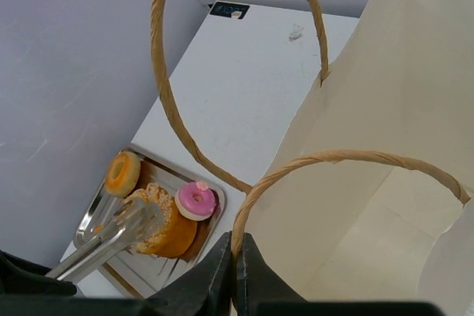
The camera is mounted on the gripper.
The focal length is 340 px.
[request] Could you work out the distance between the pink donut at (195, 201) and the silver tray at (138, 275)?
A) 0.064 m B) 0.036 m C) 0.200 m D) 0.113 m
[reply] C
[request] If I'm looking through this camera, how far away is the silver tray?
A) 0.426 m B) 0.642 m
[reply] B
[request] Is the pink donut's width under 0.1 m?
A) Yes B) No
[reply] A
